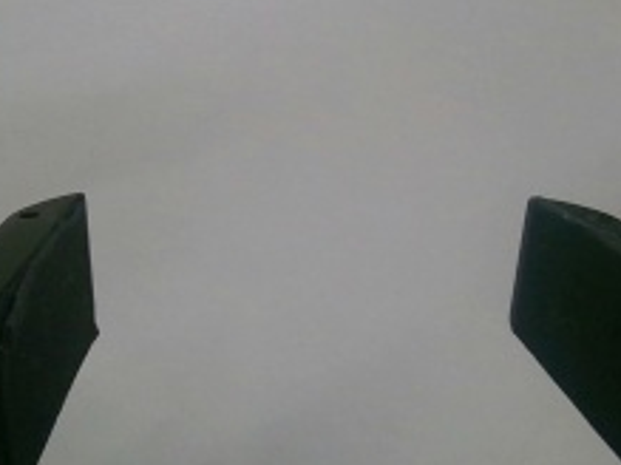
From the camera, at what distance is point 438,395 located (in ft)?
0.828

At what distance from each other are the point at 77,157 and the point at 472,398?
0.182m

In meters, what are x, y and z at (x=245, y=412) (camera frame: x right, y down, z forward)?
(-0.023, 0.062, 0.210)

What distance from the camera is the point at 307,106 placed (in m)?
0.269

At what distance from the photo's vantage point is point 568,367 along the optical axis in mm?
96

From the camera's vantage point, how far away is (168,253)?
215 millimetres

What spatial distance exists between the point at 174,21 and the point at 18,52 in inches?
2.58

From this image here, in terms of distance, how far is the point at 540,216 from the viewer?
0.335 feet

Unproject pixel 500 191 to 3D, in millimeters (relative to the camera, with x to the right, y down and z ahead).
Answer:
(91, -20, 311)

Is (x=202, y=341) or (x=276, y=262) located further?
(x=276, y=262)

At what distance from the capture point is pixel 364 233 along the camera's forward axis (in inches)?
10.27

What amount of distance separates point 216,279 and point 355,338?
6.0 cm

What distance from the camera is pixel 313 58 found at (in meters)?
0.280

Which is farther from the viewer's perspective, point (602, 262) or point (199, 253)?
point (199, 253)

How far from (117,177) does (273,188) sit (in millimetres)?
62

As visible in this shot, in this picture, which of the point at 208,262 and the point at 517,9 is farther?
the point at 517,9

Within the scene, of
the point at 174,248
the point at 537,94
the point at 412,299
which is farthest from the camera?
the point at 537,94

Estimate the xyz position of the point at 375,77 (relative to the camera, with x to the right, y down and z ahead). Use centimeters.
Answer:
(3.0, -7.3, 29.6)

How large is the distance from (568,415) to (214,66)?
215mm

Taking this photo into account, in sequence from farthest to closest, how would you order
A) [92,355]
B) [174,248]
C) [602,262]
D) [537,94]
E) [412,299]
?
[537,94], [412,299], [174,248], [92,355], [602,262]

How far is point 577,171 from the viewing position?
347mm

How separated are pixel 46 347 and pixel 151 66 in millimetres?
180

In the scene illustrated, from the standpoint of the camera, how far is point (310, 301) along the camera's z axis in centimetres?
23.7
